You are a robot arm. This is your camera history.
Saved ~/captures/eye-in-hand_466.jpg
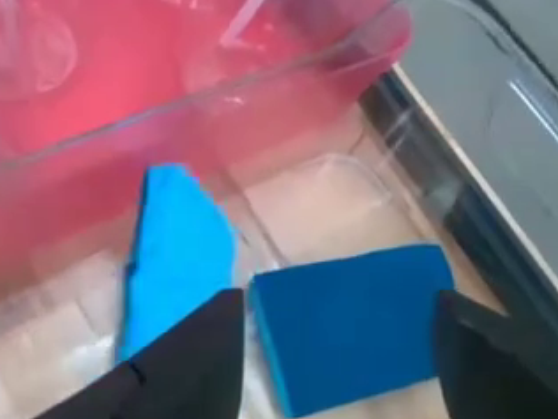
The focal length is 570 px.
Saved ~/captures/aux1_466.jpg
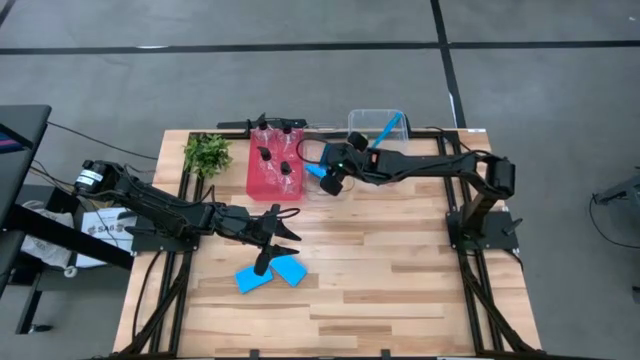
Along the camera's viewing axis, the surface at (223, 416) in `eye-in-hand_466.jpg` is 9cm out.
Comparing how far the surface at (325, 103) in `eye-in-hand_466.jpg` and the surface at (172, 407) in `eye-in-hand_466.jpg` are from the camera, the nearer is the surface at (172, 407) in `eye-in-hand_466.jpg`.
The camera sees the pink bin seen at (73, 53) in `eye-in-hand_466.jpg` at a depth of 29cm.
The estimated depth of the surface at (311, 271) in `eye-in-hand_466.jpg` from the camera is 26cm.
